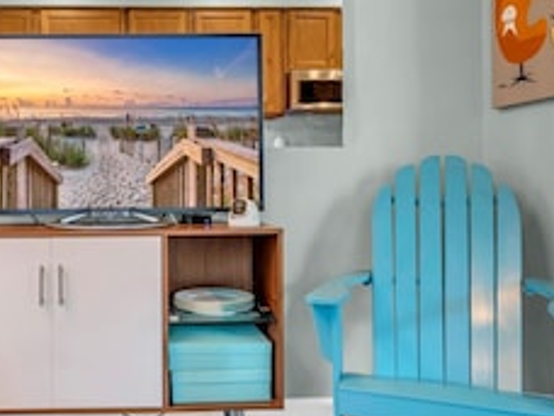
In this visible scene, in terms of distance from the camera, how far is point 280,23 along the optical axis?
507 cm

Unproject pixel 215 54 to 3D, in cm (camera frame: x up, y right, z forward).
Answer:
(55, -23, 265)

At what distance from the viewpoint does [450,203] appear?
2.55 metres

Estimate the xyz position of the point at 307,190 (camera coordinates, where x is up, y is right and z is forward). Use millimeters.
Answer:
(69, 100, 2982)

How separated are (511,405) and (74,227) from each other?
143cm

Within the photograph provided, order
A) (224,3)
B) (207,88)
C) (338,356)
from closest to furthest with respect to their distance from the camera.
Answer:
(338,356), (207,88), (224,3)

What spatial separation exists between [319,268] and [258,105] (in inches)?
28.3

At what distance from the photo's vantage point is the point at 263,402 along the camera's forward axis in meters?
2.53

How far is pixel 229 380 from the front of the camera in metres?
2.51

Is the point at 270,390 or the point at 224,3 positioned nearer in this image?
the point at 270,390

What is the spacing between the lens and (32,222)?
272 centimetres

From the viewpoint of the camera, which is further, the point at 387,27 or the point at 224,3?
the point at 224,3

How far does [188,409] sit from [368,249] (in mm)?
1001

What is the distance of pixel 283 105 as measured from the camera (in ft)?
16.6

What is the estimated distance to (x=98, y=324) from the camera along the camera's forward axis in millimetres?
2403

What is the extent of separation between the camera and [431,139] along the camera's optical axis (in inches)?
121

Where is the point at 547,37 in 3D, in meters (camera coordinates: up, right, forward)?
(0.57, 0.87, 2.67)

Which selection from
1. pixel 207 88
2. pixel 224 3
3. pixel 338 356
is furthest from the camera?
pixel 224 3

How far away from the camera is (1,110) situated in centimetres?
250

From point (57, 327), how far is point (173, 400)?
0.47m

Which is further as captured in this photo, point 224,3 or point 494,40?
point 224,3

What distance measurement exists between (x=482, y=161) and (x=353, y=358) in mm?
930

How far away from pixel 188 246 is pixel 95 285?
1.73 ft
